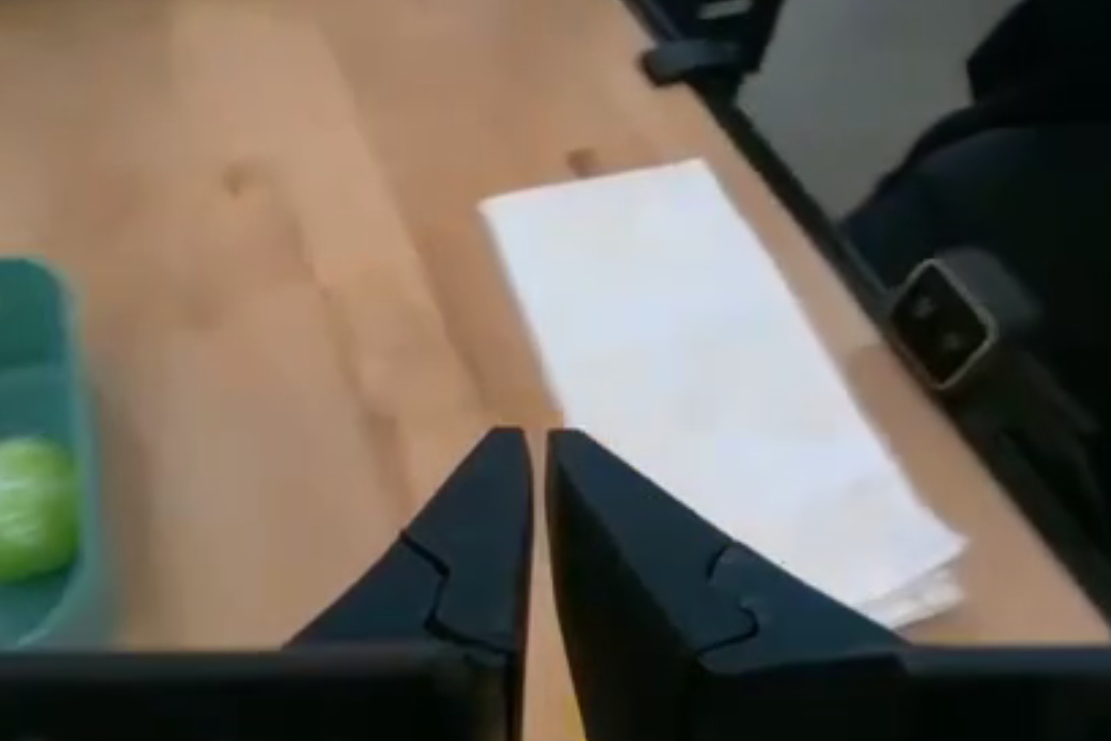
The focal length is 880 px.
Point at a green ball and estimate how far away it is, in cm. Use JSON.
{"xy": [4, 508], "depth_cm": 28.7}
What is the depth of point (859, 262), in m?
0.421
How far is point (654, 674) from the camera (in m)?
0.067
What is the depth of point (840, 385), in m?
0.366
